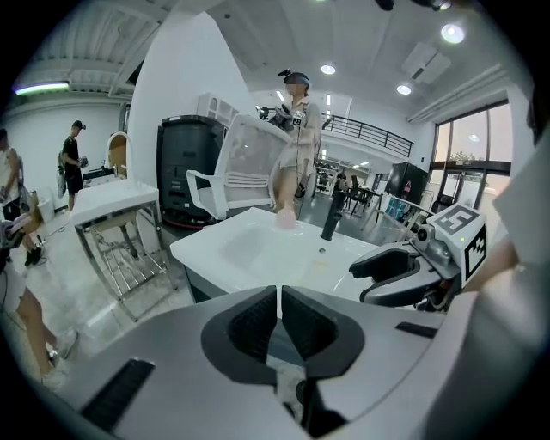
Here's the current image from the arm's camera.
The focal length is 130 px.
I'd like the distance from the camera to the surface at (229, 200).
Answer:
Approx. 68.2 cm.
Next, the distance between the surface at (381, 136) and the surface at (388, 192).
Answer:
Approx. 479.4 cm.
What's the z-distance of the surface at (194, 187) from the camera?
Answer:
Approx. 76.3 cm.
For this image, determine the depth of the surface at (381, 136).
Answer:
Approx. 390.8 cm.
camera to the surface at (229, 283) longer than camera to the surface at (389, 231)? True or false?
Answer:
False.
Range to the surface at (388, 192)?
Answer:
Approx. 150.7 cm.
